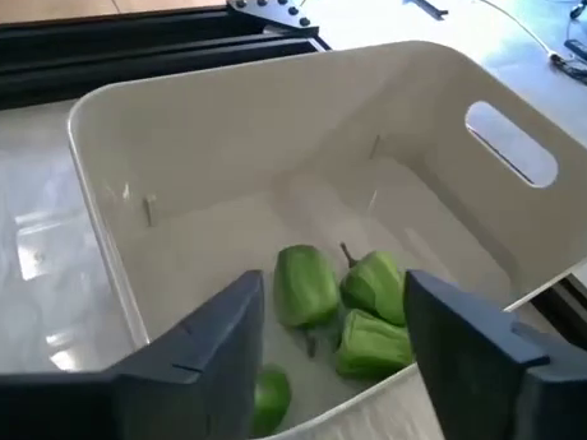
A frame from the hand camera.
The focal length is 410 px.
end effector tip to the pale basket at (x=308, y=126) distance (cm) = 13.6
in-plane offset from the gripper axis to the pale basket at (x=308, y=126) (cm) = left by 0.8; up by 2.2
